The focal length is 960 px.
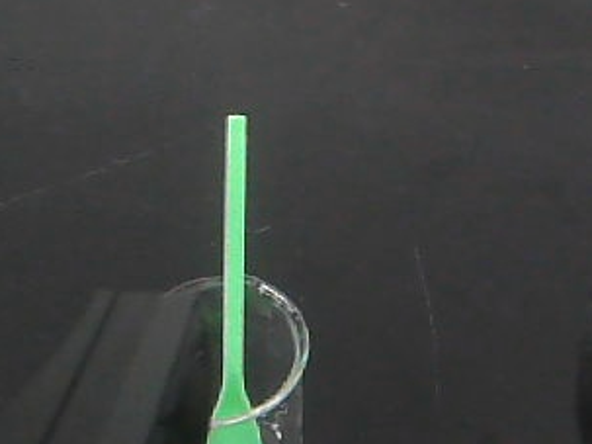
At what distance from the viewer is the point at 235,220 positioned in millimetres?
292

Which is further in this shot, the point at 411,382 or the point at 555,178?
the point at 555,178

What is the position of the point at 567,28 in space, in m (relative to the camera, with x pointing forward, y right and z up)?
(0.484, 0.141, 0.100)

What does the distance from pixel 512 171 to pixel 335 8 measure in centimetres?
14.5

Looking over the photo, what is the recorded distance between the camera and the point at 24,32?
48.4cm

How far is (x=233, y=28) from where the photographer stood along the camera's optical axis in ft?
1.593

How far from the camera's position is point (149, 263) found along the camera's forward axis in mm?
379

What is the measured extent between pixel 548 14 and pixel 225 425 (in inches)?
12.49

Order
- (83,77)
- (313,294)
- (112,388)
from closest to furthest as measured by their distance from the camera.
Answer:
1. (112,388)
2. (313,294)
3. (83,77)

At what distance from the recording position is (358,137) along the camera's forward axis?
1.399 ft

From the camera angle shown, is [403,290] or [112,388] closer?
[112,388]

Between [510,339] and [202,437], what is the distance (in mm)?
243

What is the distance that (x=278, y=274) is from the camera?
0.373 m

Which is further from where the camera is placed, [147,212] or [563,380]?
[147,212]

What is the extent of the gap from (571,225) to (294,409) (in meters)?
0.162

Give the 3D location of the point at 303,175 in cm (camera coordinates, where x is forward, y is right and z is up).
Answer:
(41.0, 0.3, 2.0)

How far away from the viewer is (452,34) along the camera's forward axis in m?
0.480

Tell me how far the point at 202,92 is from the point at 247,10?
70 mm

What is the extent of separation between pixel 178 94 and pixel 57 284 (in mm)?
116

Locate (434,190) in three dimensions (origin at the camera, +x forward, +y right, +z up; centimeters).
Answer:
(40.3, 5.8, 1.3)

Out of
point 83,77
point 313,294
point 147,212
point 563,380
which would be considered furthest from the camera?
point 83,77

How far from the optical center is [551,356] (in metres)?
0.344

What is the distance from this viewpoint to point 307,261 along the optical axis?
377mm
